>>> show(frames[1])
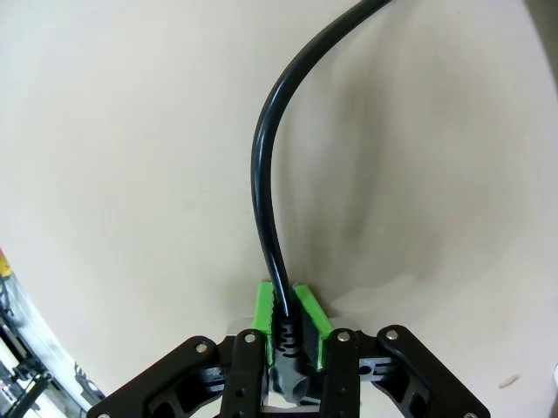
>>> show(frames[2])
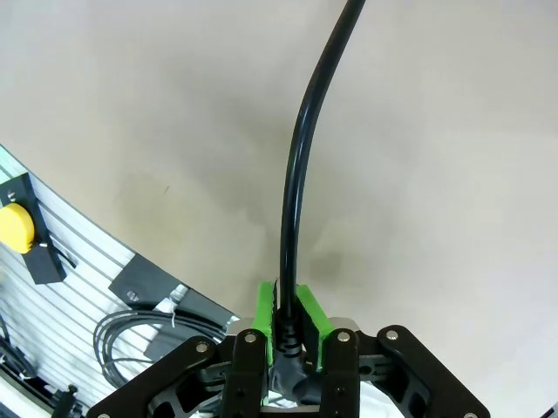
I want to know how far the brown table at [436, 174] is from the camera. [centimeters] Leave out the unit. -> 15.9
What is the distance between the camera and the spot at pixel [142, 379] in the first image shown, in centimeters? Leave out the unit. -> 8.2
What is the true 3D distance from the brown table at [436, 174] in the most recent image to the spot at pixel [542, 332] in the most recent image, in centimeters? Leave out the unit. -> 22.3
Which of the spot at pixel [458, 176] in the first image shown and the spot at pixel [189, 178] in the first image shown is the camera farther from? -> spot at pixel [189, 178] in the first image shown
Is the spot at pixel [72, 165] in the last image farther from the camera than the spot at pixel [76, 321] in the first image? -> no
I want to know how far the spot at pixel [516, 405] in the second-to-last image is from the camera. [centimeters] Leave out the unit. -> 16.0
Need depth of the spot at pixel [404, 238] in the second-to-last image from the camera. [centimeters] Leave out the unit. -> 13.4
